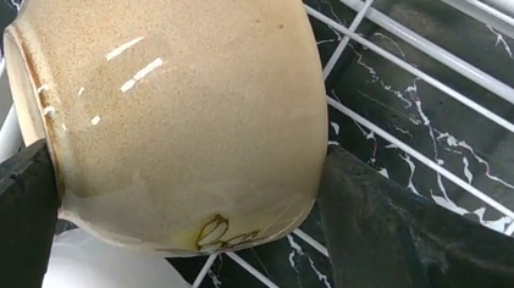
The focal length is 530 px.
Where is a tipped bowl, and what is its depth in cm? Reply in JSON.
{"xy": [177, 73], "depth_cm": 11.7}
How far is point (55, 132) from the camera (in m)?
0.122
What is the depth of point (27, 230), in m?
0.117
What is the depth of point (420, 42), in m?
0.230
